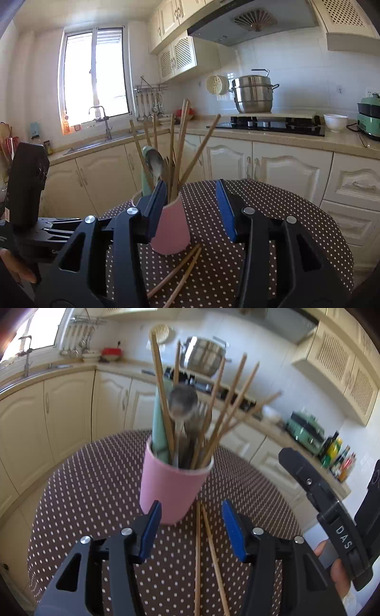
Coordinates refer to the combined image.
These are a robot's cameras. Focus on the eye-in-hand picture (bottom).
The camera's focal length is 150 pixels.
How far away does the tabletop at 94,488 sit from the point where this was shot?
[a] 41 mm
[b] 438 mm
[c] 199 mm
[d] 91 mm

c

Of pixel 126,451 and the pink cup at 171,490, which one is farther from the camera?
[a] pixel 126,451
[b] the pink cup at 171,490

a

quick check: pixel 86,482 or pixel 95,415 closer to cam?
[a] pixel 95,415
[b] pixel 86,482

b

In terms of depth, which comes first from the camera: pixel 171,518 or pixel 263,453?
[a] pixel 171,518
[b] pixel 263,453

a

Distance of the pink cup at 171,490 relative to the tabletop at 94,488?
[a] 144 mm
[b] 235 mm

a

At what distance from the camera does pixel 192,519 appear?
[a] 72 mm
[b] 127 mm
[c] 225 mm
[d] 41 mm

c

More than 950 mm between the camera and pixel 278,483?
[a] No
[b] Yes

a

